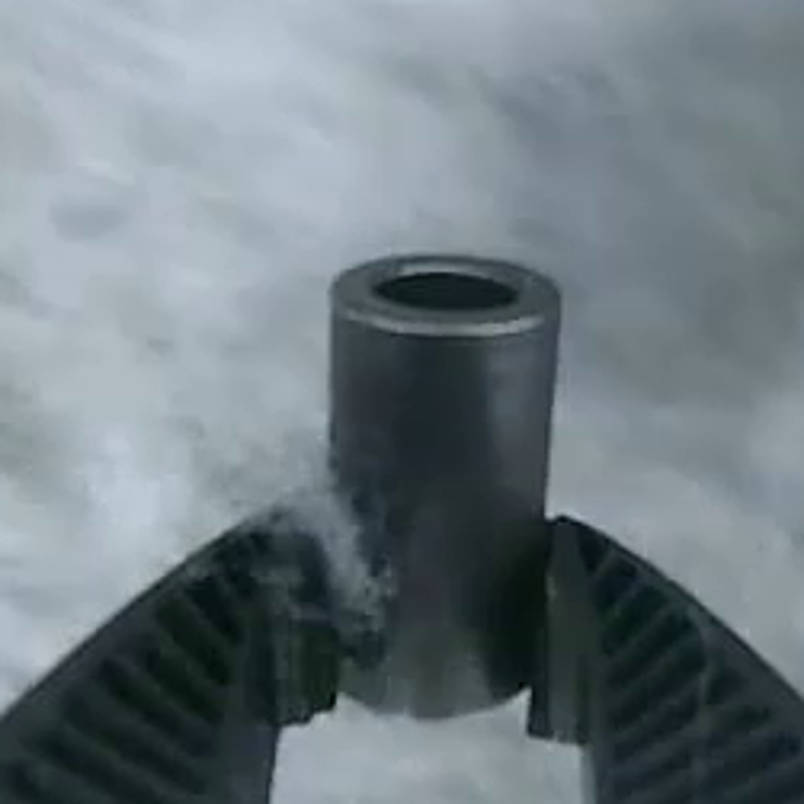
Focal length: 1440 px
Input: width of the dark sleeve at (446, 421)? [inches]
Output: approximately 0.7in
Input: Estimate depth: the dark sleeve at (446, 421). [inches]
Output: approximately 4.3in
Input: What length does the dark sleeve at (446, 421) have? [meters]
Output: approximately 0.038m
